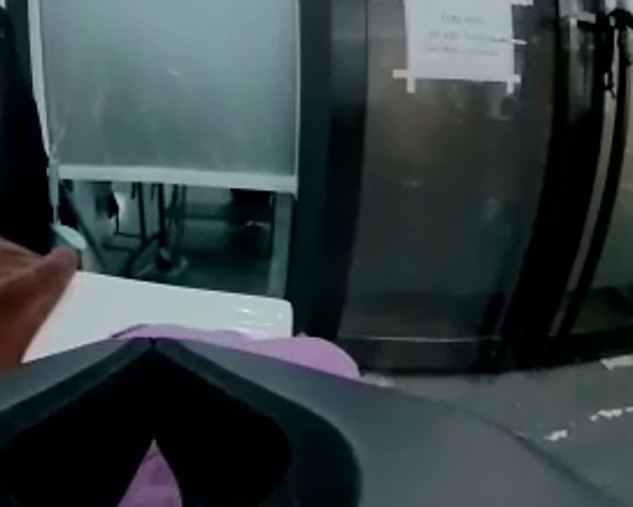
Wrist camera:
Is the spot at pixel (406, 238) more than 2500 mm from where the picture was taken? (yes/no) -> no
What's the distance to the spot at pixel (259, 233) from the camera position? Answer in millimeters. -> 2123
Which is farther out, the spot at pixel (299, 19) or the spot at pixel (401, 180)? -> spot at pixel (401, 180)
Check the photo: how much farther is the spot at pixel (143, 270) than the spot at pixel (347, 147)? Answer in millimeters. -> 664
